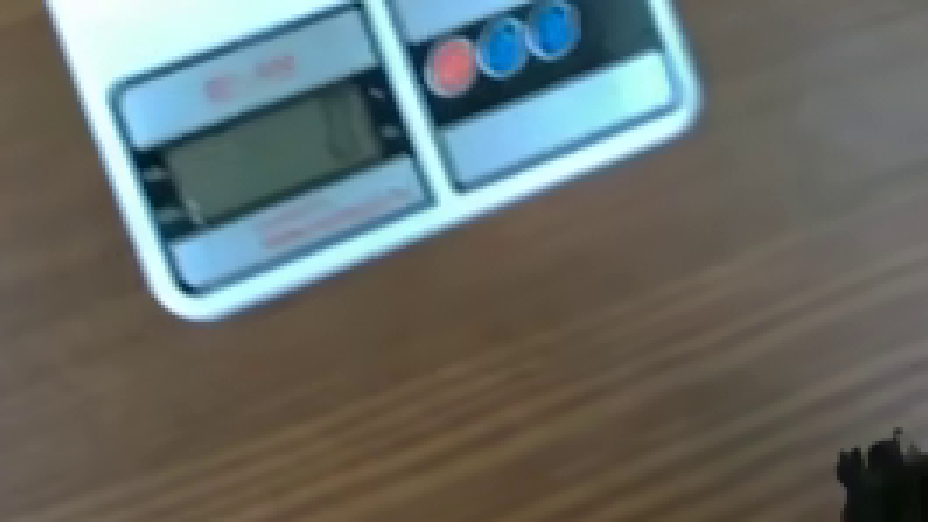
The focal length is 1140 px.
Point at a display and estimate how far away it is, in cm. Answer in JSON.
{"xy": [299, 145], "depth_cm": 28.4}
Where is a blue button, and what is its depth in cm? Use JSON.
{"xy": [555, 22], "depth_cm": 29.7}
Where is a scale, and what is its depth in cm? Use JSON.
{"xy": [355, 78], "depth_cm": 28.6}
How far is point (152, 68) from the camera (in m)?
0.278
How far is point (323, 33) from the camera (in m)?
0.285
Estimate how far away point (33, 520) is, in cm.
27.9
